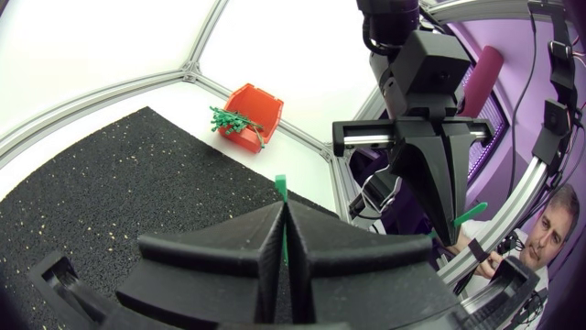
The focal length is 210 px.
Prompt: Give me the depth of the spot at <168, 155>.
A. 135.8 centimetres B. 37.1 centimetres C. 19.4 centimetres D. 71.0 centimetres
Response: B

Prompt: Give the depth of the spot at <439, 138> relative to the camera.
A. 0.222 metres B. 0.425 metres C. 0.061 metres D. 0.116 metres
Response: D

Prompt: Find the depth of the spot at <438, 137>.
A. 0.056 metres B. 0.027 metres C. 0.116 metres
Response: C

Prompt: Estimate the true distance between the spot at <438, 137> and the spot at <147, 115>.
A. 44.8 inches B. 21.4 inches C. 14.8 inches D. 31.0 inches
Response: B

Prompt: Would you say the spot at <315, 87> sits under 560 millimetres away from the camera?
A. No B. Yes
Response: A

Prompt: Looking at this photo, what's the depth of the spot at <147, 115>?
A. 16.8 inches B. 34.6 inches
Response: A

